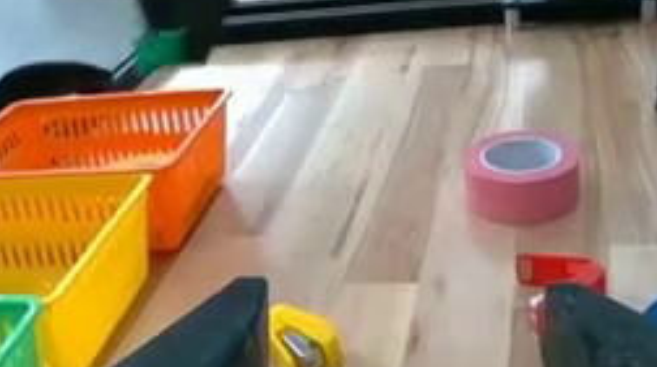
Q1. Tell me how wide the pink roll near (520,162) is. Answer in mm. Roughly is fine.
A1. The real width of the pink roll near (520,162) is roughly 58 mm.

Q2. From the camera's point of view, is the pink roll near (520,162) or the orange basket near (131,131) farther away?
A2. In terms of distance to the camera, between the orange basket near (131,131) and the pink roll near (520,162) the larger belongs to the orange basket.

